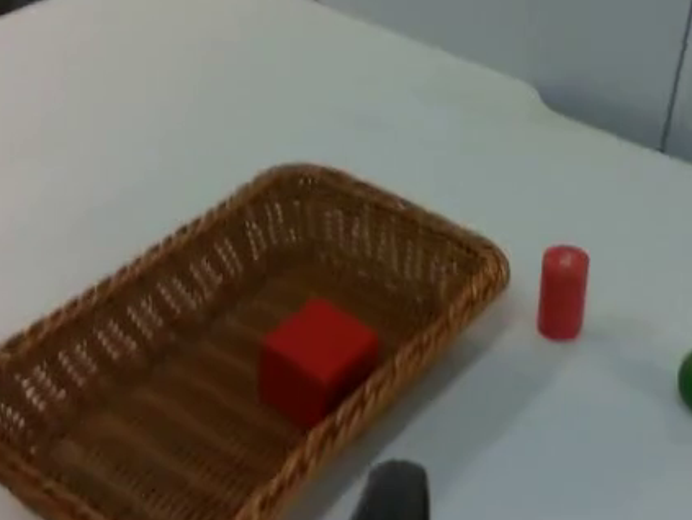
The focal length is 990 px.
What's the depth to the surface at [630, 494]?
Roughly 54 centimetres
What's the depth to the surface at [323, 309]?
Roughly 57 centimetres
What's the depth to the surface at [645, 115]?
Roughly 85 centimetres
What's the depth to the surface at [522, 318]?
Roughly 66 centimetres
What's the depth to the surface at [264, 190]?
Roughly 68 centimetres
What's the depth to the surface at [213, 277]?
Roughly 66 centimetres
